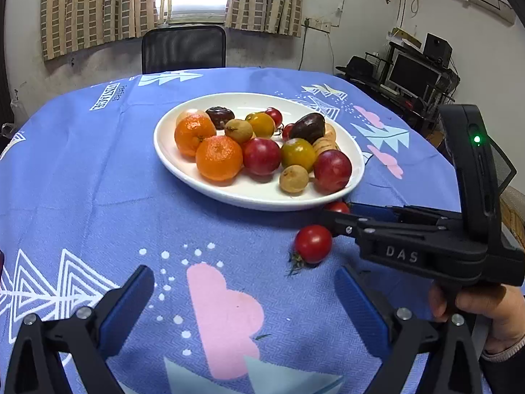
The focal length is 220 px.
Can you estimate how wide the tomato at (312, 243) actually is? I need it in m.
Answer: The estimated width of the tomato at (312, 243) is 0.030 meters.
distance from camera to the tomato at (312, 243)? I need it in m.
Answer: The tomato at (312, 243) is at a depth of 0.160 meters.
